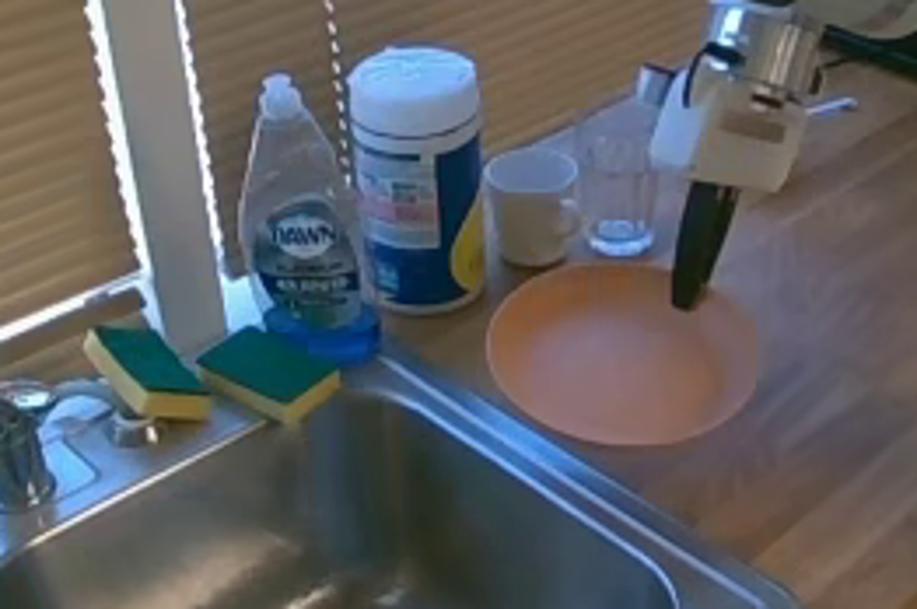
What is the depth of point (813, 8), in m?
0.910
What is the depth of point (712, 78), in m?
0.960
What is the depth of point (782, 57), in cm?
99.8
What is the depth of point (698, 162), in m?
0.969
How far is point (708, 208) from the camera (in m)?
1.031
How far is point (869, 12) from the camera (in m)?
0.925
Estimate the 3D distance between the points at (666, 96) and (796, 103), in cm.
14.4
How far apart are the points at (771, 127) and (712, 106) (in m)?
0.125
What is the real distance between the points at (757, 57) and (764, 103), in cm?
3.7
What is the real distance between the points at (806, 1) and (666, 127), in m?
0.130
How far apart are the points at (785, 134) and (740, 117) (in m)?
0.097
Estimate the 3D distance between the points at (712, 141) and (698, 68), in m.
0.054
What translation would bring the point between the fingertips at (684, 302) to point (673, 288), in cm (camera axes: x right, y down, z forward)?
-0.8, -1.1, -0.5
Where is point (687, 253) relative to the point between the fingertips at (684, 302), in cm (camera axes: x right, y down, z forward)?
0.1, -3.7, -1.6
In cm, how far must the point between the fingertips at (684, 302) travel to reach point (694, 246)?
4.8
